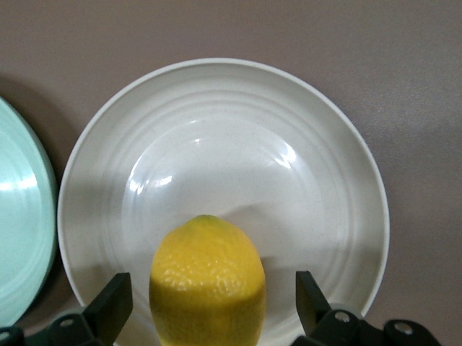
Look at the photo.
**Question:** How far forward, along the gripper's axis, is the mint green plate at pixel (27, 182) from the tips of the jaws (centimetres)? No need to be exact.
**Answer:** 4cm.

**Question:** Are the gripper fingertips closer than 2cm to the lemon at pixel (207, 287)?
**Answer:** No.

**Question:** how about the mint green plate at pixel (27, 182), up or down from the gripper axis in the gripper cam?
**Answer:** Up.

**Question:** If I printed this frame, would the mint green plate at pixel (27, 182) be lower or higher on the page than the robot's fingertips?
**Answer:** Higher.

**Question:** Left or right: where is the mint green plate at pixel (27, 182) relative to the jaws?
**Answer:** Left.

